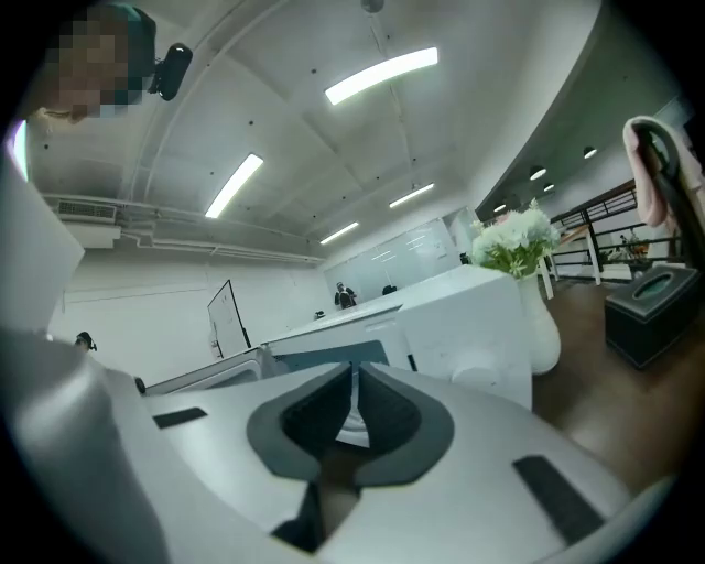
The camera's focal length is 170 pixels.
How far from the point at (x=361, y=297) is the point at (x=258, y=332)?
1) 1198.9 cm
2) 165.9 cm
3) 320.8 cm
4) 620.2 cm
3)
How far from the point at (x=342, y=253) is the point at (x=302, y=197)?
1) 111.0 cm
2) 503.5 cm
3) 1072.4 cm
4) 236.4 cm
4)
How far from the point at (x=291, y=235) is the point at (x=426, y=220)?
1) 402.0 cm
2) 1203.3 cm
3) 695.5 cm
1)
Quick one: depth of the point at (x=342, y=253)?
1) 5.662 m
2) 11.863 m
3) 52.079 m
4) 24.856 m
1)
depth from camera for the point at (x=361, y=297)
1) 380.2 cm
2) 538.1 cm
2)
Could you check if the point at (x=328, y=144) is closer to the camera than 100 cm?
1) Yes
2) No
2)
